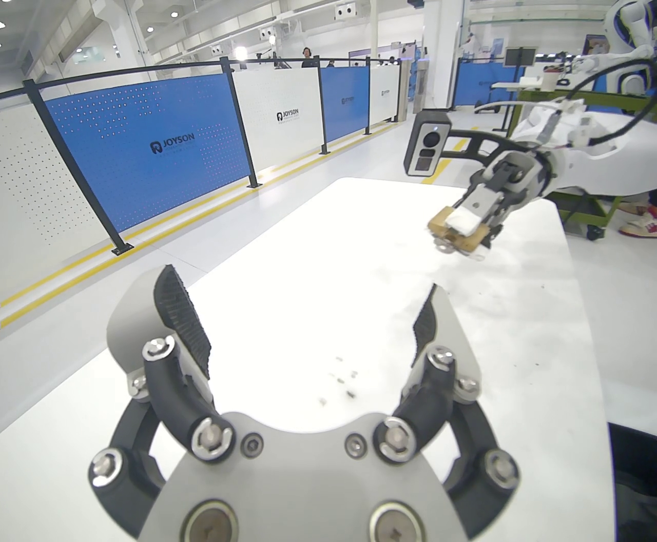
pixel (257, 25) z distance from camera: 4.515 m
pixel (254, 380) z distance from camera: 0.292 m
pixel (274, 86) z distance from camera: 2.548 m
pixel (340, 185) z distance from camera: 0.781 m
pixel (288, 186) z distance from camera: 2.640 m
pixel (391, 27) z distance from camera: 4.679 m
